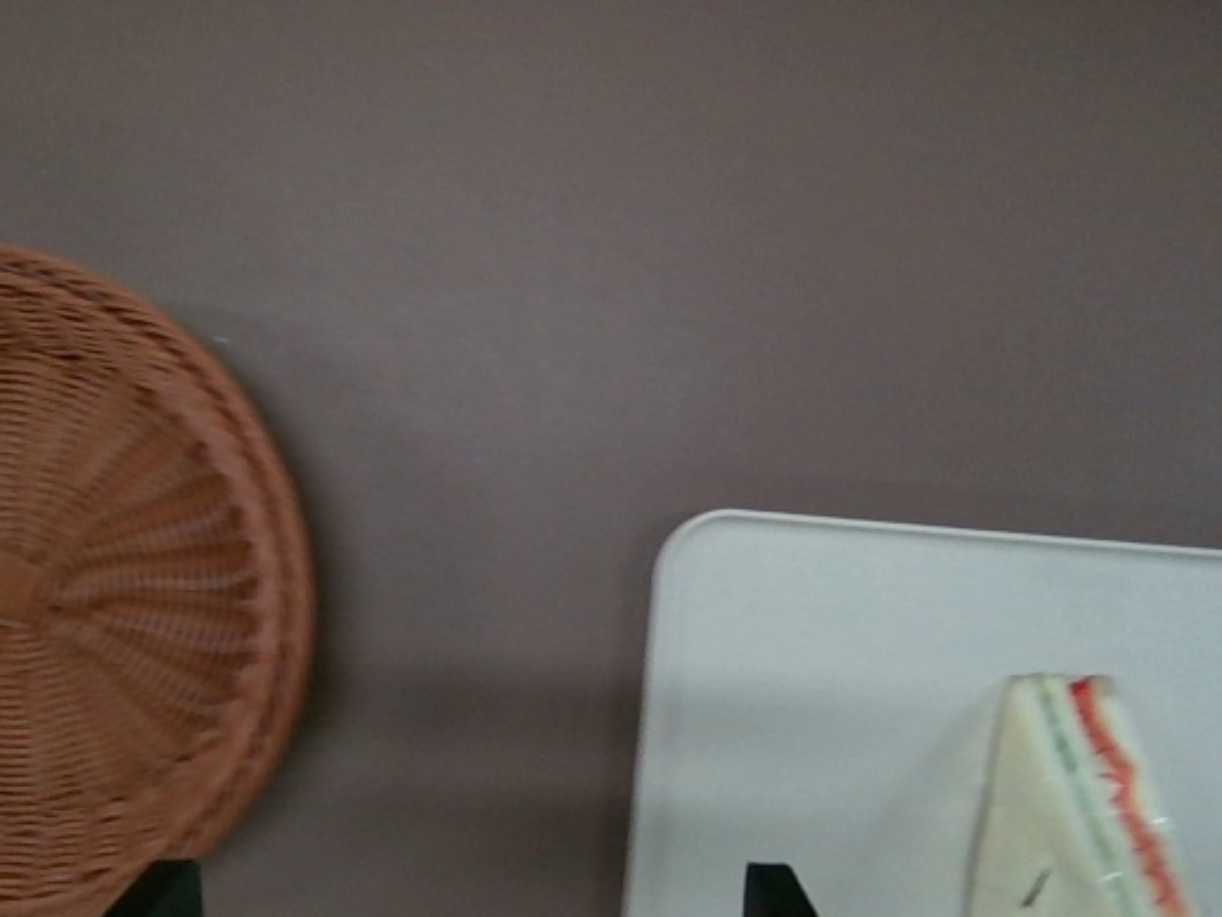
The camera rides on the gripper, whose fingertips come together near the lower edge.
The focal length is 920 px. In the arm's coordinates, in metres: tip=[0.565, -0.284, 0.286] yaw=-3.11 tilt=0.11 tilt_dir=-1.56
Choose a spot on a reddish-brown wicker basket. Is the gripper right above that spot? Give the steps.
Reddish-brown wicker basket: at (13, 584)
Going straight down, the gripper lands at: (519, 658)
Offset right in the picture ≈ -0.234 m
Offset up in the picture ≈ 0.038 m
Picture right, in the arm's axes = (cos(yaw), sin(yaw)) = (cos(-3.11), sin(-3.11)) = (-1.000, -0.032)
Picture up, in the arm's axes = (-sin(yaw), cos(yaw)) = (0.032, -1.000)
Move = offset right * picture right + offset up * picture up = -0.234 * (-1.000, -0.032) + 0.038 * (0.032, -1.000) = (0.235, -0.031) m
Target = tip + move = (0.565, -0.284) + (0.235, -0.031) = (0.800, -0.315) m
Length of the move = sqrt(0.235^2 + (-0.031)^2) = 0.237 m
Lined up (within 0.02 m)? 0.237 >= 0.02, so no
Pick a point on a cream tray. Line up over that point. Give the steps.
Cream tray: at (780, 712)
Going straight down, the gripper lands at: (519, 658)
Offset right in the picture ≈ 0.126 m
Offset up in the picture ≈ -0.027 m
Picture right, in the arm's axes = (cos(yaw), sin(yaw)) = (cos(-3.11), sin(-3.11)) = (-1.000, -0.032)
Picture up, in the arm's axes = (-sin(yaw), cos(yaw)) = (0.032, -1.000)
Move = offset right * picture right + offset up * picture up = 0.126 * (-1.000, -0.032) + (-0.027) * (0.032, -1.000) = (-0.127, 0.023) m
Target = tip + move = (0.565, -0.284) + (-0.127, 0.023) = (0.438, -0.261) m
Length of the move = sqrt((-0.127)^2 + 0.023^2) = 0.129 m
Lined up already (within 0.02 m)? 0.129 >= 0.02, so no
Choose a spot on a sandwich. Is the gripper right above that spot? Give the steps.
Sandwich: at (1081, 837)
Going straight down, the gripper lands at: (519, 658)
Offset right in the picture ≈ 0.255 m
Offset up in the picture ≈ -0.079 m
Picture right, in the arm's axes = (cos(yaw), sin(yaw)) = (cos(-3.11), sin(-3.11)) = (-1.000, -0.032)
Picture up, in the arm's axes = (-sin(yaw), cos(yaw)) = (0.032, -1.000)
Move = offset right * picture right + offset up * picture up = 0.255 * (-1.000, -0.032) + (-0.079) * (0.032, -1.000) = (-0.258, 0.071) m
Target = tip + move = (0.565, -0.284) + (-0.258, 0.071) = (0.307, -0.213) m
Length of the move = sqrt((-0.258)^2 + 0.071^2) = 0.268 m
Lined up (within 0.02 m)? 0.268 >= 0.02, so no
